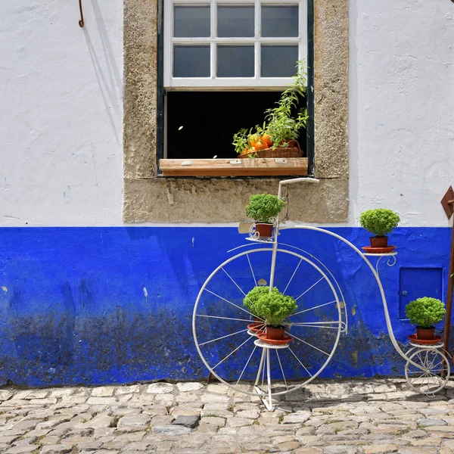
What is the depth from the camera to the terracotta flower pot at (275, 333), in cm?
443.0
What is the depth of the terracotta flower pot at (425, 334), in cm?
465.6
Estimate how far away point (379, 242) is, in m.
4.54
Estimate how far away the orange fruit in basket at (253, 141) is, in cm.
494.5
